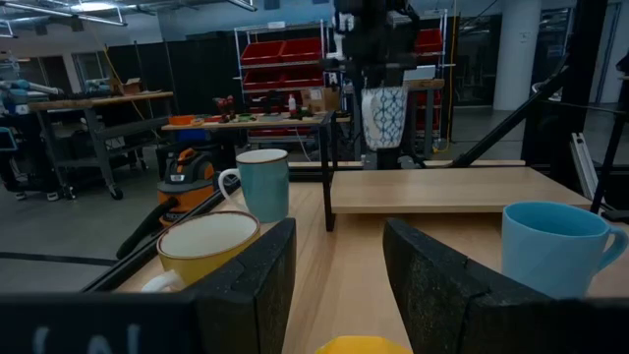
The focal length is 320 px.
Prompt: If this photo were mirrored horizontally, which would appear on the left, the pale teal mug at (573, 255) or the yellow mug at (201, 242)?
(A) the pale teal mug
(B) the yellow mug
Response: A

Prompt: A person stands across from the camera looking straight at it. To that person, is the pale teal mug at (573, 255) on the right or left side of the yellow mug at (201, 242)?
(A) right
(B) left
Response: B

